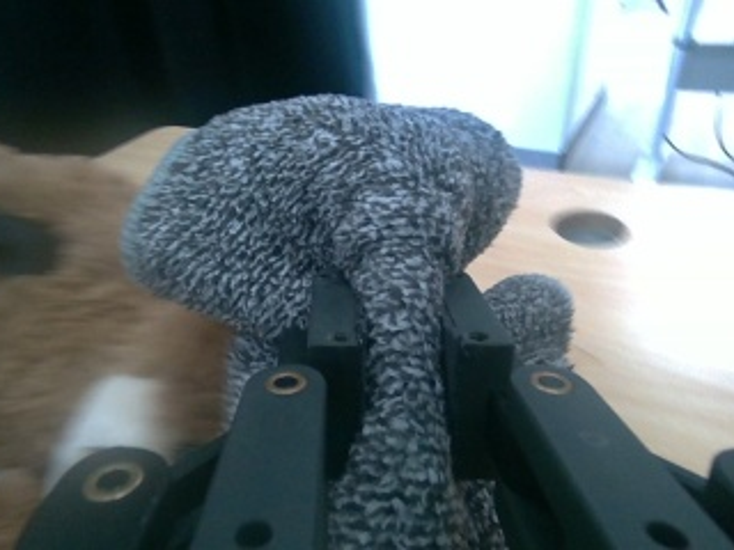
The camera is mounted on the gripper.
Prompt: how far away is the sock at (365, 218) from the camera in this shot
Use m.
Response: Approx. 0.089 meters

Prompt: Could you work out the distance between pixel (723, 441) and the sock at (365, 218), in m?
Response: Approx. 0.227 meters

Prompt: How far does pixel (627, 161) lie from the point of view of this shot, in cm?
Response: Approx. 173.8 centimeters

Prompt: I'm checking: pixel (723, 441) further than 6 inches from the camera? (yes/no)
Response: Yes

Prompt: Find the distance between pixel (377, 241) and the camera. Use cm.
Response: Approx. 8.8 centimeters

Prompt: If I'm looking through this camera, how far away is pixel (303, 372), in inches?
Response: Approx. 2.8 inches

